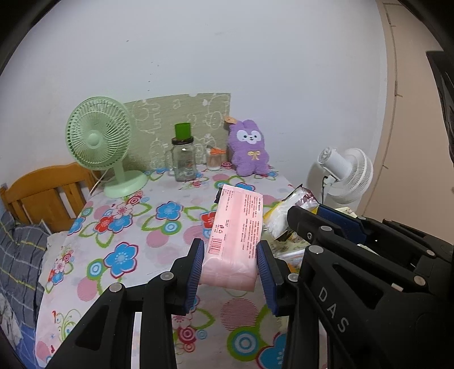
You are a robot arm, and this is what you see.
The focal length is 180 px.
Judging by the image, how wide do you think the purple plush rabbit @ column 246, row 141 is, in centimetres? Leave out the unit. 11.6
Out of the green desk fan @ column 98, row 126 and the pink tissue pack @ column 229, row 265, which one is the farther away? green desk fan
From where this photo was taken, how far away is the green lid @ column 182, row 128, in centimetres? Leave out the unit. 48.3
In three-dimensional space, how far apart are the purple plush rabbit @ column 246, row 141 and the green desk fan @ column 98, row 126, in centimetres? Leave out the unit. 46.7
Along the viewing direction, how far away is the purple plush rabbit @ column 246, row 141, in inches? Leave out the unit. 22.8
